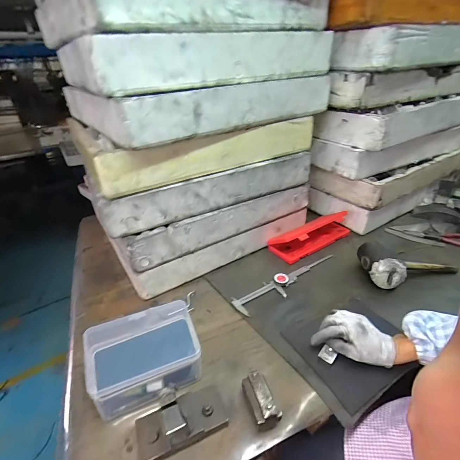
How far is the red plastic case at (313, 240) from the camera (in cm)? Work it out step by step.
Edge pixels: (268, 248), (347, 213)
Actual span ~ 26.0 cm
Span in the image = sqrt((347 - 268)**2 + (248 - 213)**2) = 86 px
Focal length ~ 280 px
Depth = focal length * actual span / span in the image = 280 * 26.0 / 86 = 84.7 cm
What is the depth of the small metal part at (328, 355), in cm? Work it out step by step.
Edge pixels: (320, 349), (335, 360)
Actual span ~ 3.3 cm
Span in the image = sqrt((335 - 320)**2 + (360 - 349)**2) = 19 px
Depth = focal length * actual span / span in the image = 280 * 3.3 / 19 = 48.6 cm
